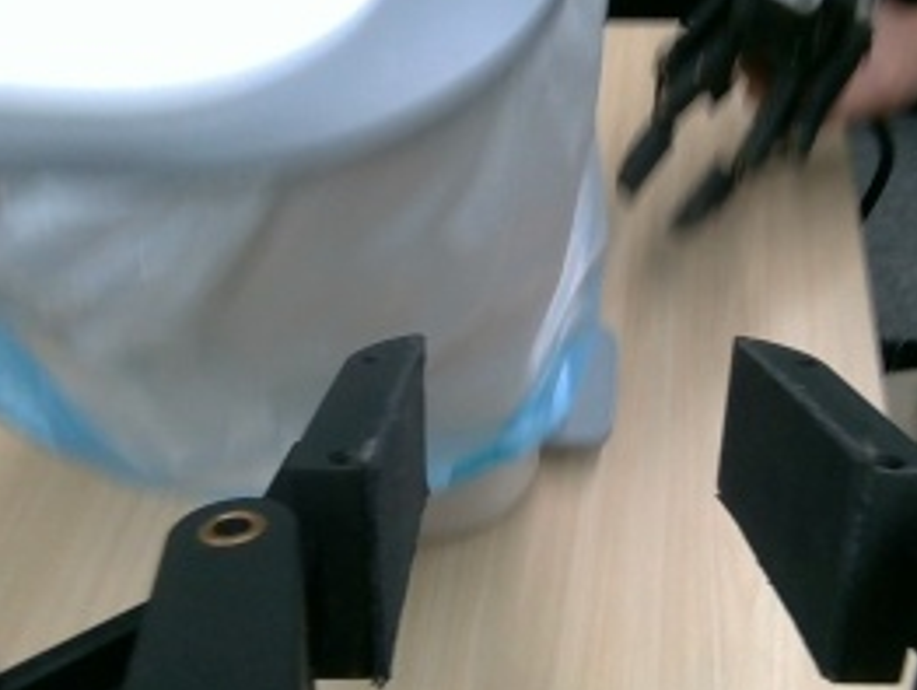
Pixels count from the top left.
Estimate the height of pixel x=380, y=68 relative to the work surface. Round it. 25 centimetres
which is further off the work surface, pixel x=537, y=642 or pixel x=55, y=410 pixel x=55, y=410
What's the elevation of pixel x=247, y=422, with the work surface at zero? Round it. 15 centimetres
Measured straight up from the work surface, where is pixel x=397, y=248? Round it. 21 centimetres
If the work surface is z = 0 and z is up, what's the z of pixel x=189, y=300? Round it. 21 centimetres
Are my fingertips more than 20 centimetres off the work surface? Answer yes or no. yes
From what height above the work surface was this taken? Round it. 34 centimetres
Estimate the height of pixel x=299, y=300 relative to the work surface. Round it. 20 centimetres
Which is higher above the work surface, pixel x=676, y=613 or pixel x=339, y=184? pixel x=339, y=184
